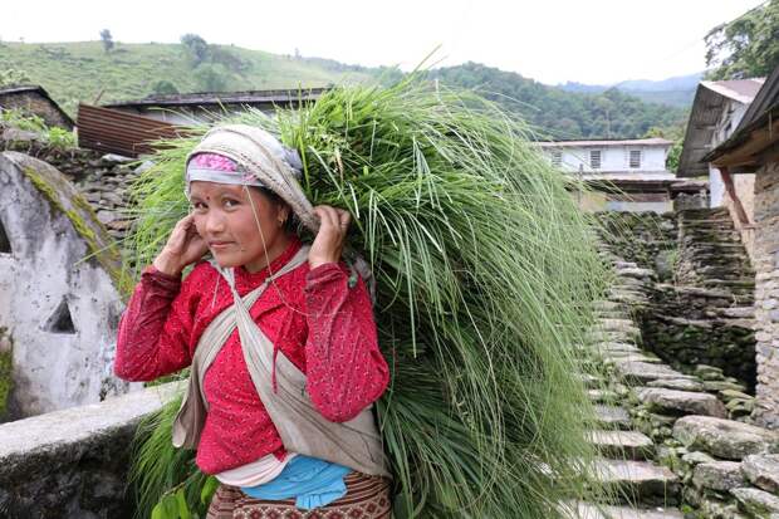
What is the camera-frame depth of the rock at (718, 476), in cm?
321.1
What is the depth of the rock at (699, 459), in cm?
352.1
